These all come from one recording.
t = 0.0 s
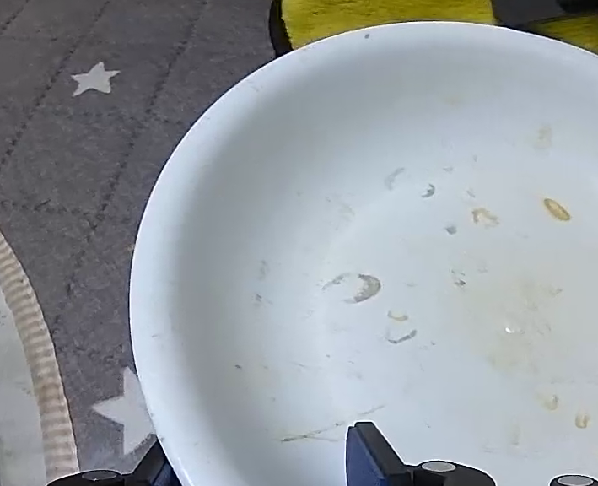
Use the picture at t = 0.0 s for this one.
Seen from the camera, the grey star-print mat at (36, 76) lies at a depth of twenty-seven centimetres.
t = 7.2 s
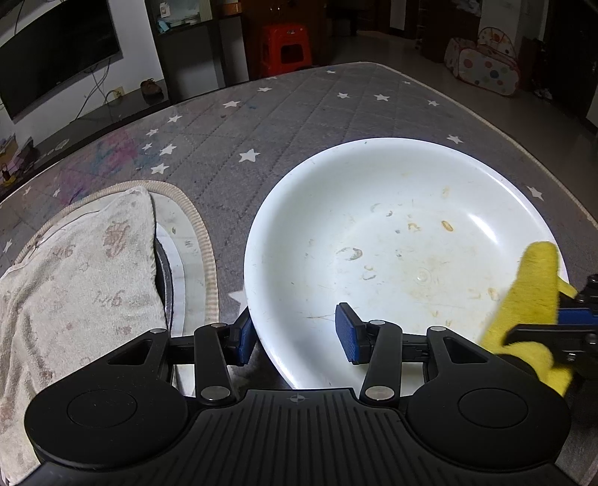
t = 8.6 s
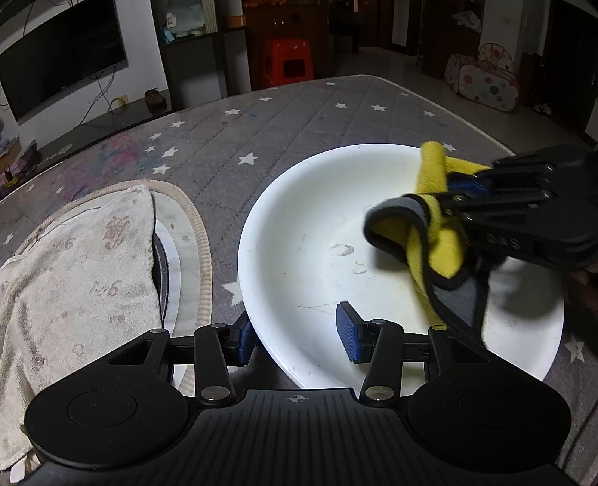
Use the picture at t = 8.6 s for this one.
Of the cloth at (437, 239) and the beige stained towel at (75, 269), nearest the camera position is the cloth.
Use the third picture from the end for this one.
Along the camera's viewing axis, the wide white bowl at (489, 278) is twenty centimetres out.
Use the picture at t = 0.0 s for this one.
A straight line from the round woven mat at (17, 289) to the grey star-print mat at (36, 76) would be twelve centimetres long.
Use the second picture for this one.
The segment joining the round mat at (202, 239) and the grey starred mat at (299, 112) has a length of twenty-two centimetres.
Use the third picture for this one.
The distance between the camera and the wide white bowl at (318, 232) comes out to twenty-one centimetres.
